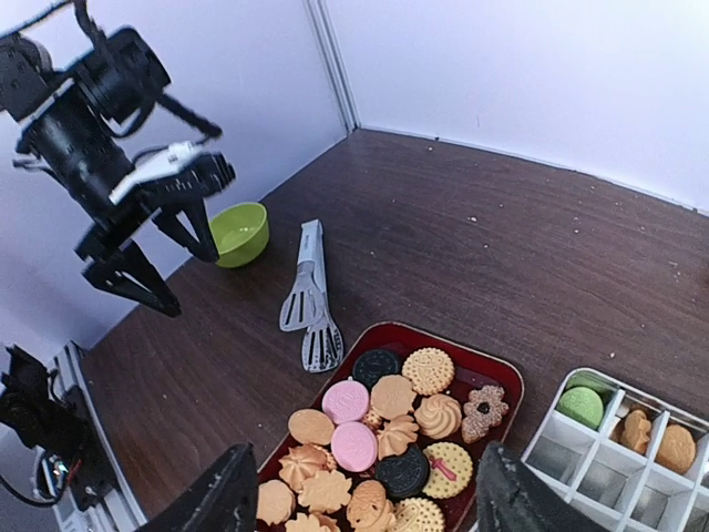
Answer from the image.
The spot at pixel <149, 294> lies at roughly 0.278 meters from the camera.
The estimated distance from the spot at pixel <471, 234> to the spot at pixel <653, 73> is 0.342 meters.
The estimated distance from the spot at pixel <342, 479> to the spot at pixel <485, 366> is 0.159 meters.
